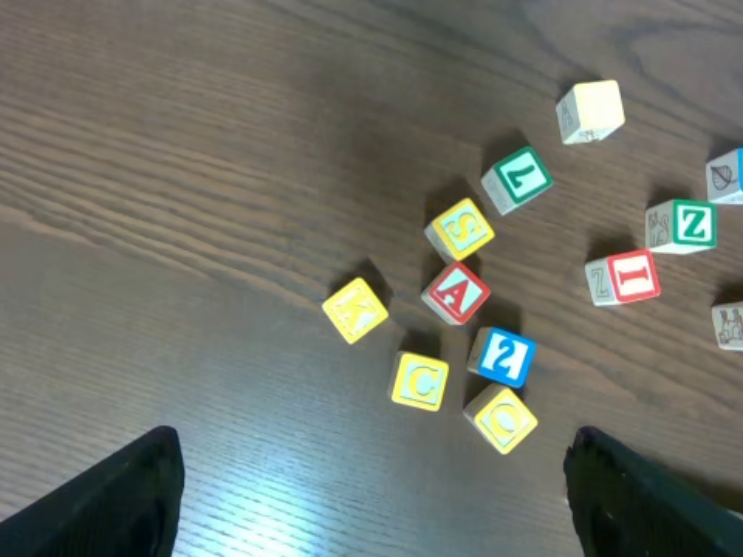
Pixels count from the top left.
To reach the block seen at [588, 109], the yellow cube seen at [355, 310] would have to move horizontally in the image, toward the right.
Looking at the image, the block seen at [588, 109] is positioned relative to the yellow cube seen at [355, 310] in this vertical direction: up.
